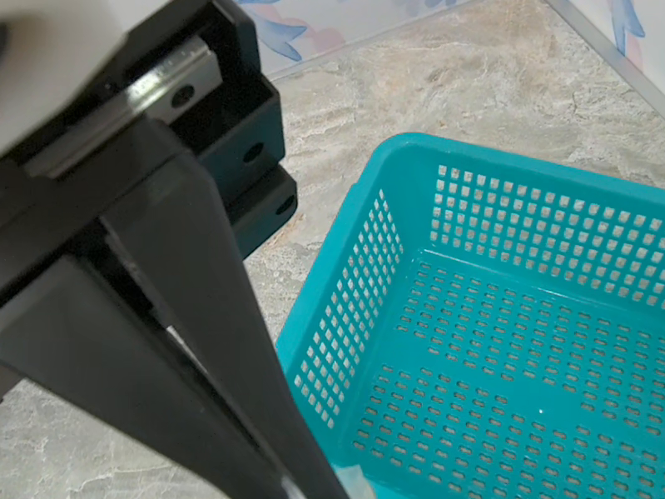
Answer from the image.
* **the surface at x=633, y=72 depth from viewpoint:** 24.3 inches
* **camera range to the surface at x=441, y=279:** 19.8 inches
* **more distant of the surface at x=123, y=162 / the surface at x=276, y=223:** the surface at x=276, y=223
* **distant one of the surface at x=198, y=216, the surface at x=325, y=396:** the surface at x=325, y=396
